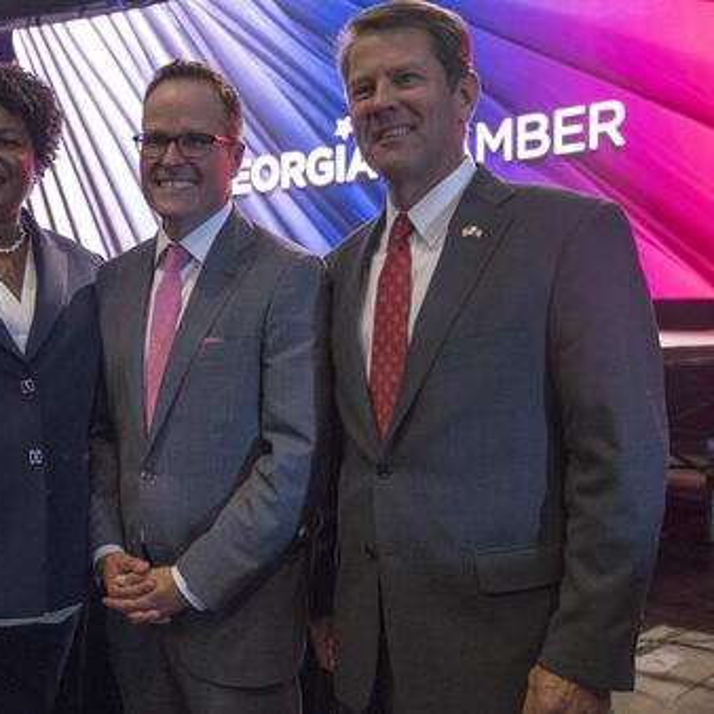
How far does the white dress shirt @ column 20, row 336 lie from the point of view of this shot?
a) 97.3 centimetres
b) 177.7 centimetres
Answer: b)
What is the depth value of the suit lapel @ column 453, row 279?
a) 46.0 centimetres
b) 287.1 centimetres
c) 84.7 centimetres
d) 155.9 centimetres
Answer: d)
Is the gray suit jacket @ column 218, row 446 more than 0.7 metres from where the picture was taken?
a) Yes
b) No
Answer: a)
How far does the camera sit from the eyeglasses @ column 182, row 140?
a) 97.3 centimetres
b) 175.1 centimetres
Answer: b)
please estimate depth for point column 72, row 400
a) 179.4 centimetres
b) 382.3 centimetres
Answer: a)
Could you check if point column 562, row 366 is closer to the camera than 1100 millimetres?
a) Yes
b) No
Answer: b)
